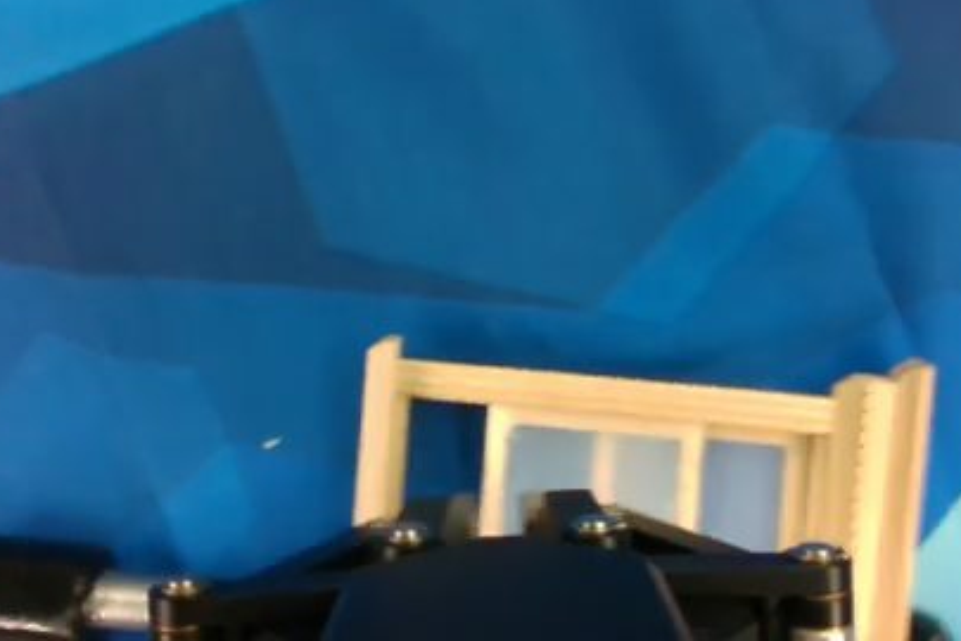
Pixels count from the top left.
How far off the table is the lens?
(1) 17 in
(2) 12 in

2

